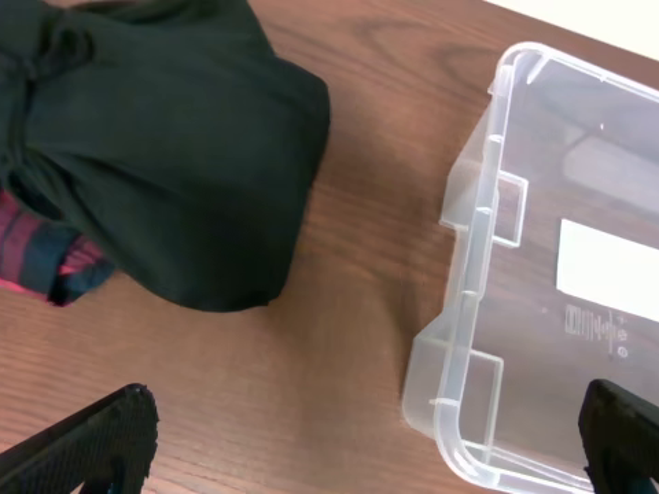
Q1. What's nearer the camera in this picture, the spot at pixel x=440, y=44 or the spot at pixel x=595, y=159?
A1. The spot at pixel x=595, y=159

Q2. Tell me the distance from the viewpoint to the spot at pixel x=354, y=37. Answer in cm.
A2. 44.2 cm

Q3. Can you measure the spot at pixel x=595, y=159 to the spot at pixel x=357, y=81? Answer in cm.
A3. 22.2 cm

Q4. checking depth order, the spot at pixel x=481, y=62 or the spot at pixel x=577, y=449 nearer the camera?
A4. The spot at pixel x=577, y=449

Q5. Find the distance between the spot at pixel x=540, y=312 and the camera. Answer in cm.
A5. 36.7 cm

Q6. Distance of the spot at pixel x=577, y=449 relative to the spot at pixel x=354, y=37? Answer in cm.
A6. 41.9 cm

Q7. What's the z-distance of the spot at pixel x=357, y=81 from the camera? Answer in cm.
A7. 42.6 cm

